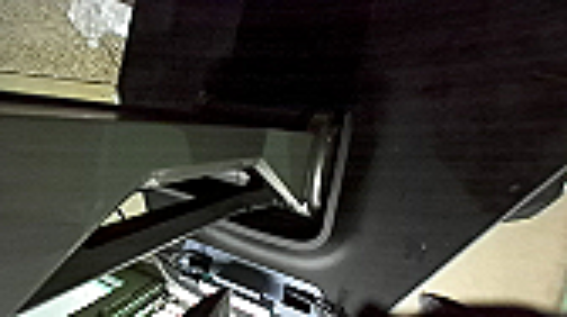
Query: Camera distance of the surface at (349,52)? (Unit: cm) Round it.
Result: 35
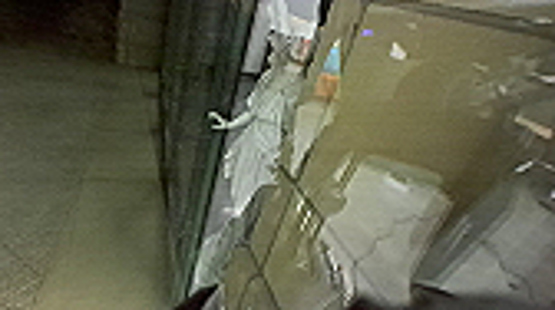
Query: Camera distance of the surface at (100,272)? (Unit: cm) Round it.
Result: 113
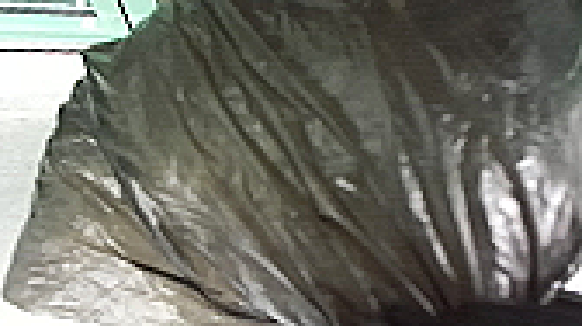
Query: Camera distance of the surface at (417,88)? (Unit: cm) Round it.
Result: 14
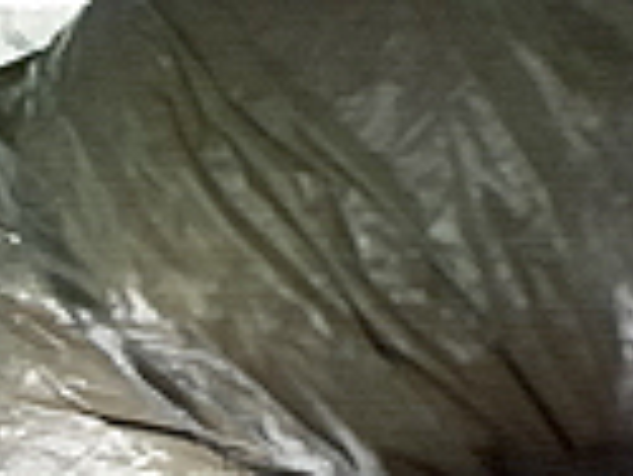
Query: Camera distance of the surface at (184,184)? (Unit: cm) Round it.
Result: 14
